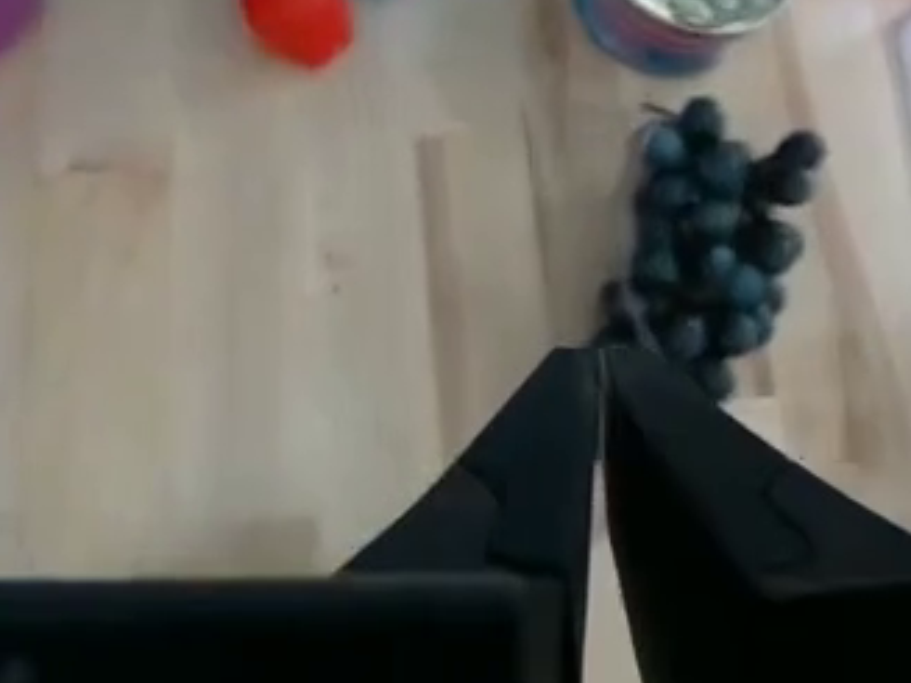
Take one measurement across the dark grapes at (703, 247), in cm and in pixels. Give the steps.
Real size ≈ 5.9 cm
Endpoints: (632, 230), (789, 268)
Apparent size = √((789 - 632)² + (268 - 230)²) = 162 px
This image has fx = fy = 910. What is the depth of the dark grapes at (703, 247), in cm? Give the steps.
Depth = focal length × real size / apparent size = 910 × 5.9 / 162 = 33.1 cm
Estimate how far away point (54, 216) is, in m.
0.306
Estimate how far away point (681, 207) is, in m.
0.332
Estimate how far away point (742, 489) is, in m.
0.070
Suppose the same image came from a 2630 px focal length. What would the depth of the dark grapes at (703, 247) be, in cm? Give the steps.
Depth = focal length × real size / apparent size = 2630 × 5.9 / 162 = 95.8 cm
